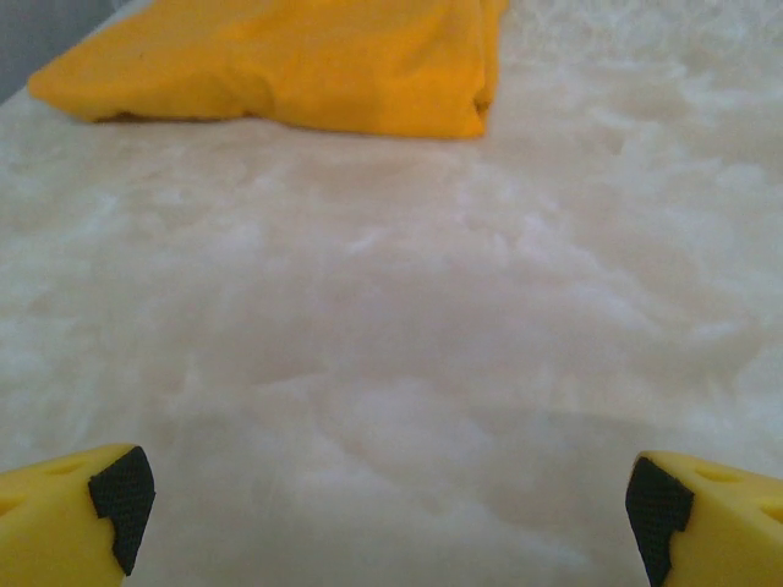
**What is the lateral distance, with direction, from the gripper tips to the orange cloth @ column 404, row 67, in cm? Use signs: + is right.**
+0.7

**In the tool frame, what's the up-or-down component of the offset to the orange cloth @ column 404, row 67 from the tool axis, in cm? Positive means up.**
+7.0

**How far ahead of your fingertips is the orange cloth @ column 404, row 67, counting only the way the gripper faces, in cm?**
15.7

